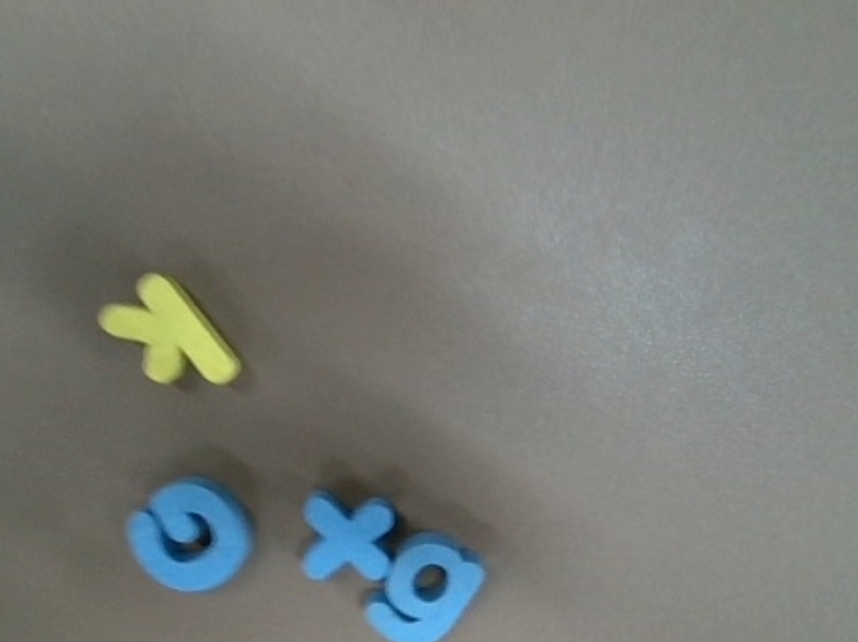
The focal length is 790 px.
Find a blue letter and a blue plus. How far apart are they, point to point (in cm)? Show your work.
Blue letter: at (188, 537), depth ~ 22.1 cm
Blue plus: at (351, 537), depth ~ 21.9 cm
Gap in the image plane ~ 4.6 cm
Depth gap = 22.1 - 21.9 = 0.2 cm
Straight-line distance = sqrt(gap in the image plane**2 + depth gap**2) = sqrt(4.6**2 + 0.2**2) = 4.6 cm
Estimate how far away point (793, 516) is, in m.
0.217
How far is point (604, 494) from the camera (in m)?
0.219
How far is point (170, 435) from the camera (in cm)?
22.2
